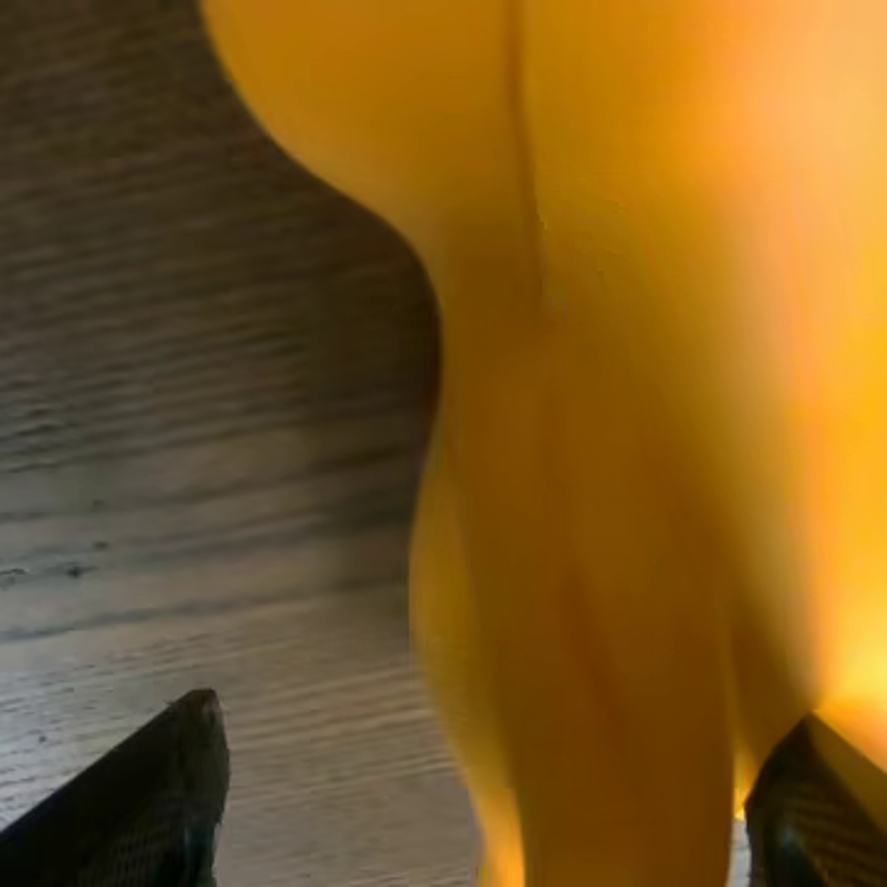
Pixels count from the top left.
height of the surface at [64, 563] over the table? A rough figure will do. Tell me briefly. It's 0.00 m up.
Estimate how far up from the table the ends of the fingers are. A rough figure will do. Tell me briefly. The drop is 0.04 m.
